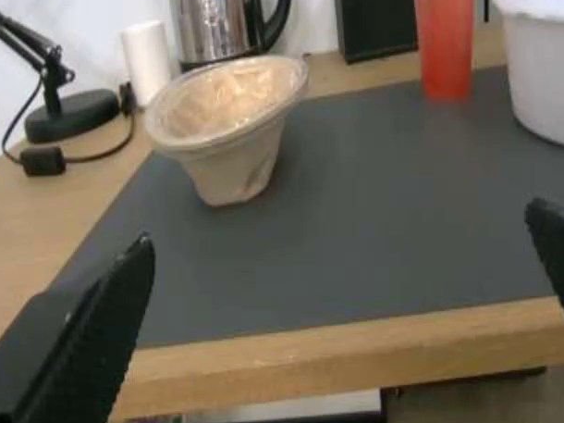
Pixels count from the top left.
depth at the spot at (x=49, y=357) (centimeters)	7.3
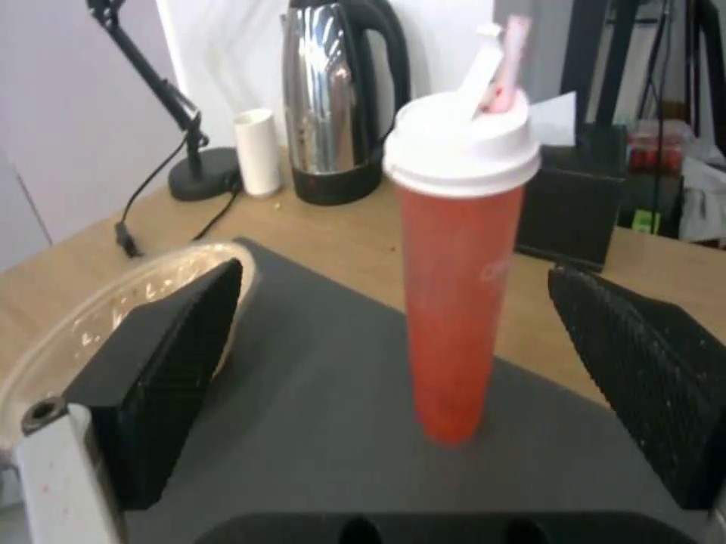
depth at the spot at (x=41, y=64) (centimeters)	81.7
